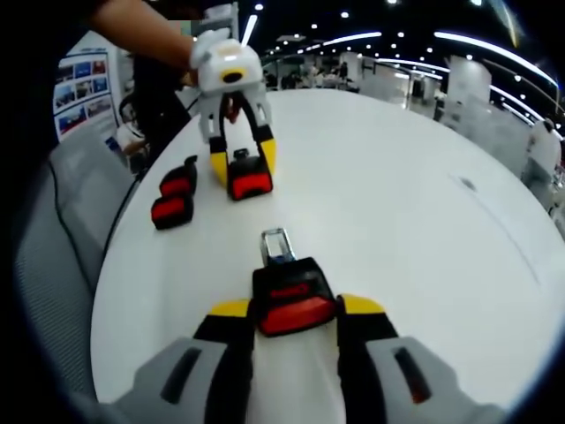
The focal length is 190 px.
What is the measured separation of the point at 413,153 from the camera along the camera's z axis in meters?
0.315

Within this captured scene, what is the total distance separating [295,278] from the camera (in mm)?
112

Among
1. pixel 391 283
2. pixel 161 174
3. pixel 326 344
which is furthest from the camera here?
pixel 161 174

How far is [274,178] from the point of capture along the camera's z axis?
0.249 meters

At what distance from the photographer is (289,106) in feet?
2.203

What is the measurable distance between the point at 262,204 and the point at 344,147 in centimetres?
21.2

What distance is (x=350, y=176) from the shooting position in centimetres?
24.7

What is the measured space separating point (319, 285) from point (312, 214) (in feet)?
0.323

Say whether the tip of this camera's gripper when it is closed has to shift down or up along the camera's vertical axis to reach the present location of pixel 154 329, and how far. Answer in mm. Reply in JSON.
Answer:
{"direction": "down", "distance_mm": 33}

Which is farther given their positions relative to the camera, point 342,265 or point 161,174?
point 161,174

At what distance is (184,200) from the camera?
186 mm

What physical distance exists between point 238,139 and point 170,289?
1.162 feet

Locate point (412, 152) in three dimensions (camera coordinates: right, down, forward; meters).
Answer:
(0.268, -0.137, 0.318)

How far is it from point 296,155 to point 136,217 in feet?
0.910

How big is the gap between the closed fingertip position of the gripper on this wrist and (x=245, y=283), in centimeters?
4.1

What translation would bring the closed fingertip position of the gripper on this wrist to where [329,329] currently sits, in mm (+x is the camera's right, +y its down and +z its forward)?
(25, 16, -16)

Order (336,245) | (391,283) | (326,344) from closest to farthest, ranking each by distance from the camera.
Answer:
(326,344), (391,283), (336,245)

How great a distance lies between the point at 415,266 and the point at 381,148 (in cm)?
26.8

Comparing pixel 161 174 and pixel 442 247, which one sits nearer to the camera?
pixel 442 247

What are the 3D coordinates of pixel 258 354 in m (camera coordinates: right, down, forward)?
(-0.020, 0.093, 0.098)

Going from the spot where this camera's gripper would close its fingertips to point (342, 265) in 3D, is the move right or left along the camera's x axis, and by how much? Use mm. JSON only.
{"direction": "right", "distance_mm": 42}

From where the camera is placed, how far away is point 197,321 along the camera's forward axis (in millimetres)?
115

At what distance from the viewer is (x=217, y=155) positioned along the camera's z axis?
0.214 meters

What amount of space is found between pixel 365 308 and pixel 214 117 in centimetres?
25.3

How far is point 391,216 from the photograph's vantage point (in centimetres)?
18.5

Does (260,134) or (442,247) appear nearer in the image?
(442,247)

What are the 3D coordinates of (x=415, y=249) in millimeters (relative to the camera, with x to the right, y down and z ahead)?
(125, 33, 150)
